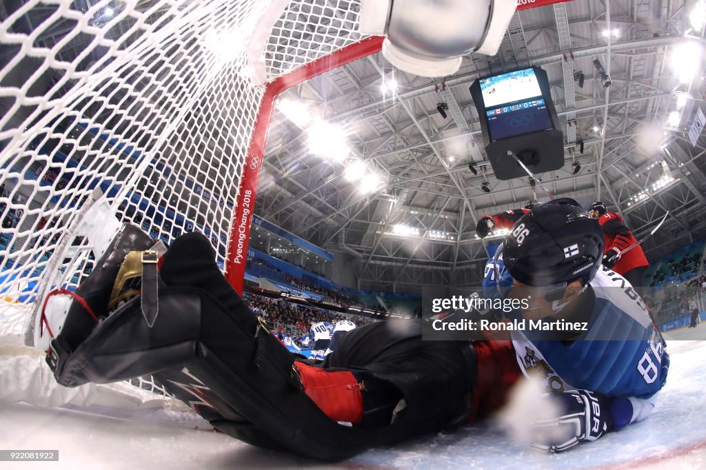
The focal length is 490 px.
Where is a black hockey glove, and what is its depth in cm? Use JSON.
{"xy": [572, 421], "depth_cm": 130.1}
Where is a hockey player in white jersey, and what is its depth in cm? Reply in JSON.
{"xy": [601, 317], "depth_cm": 158.1}
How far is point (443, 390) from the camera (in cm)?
146.3
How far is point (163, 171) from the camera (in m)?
2.067
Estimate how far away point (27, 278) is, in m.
1.433
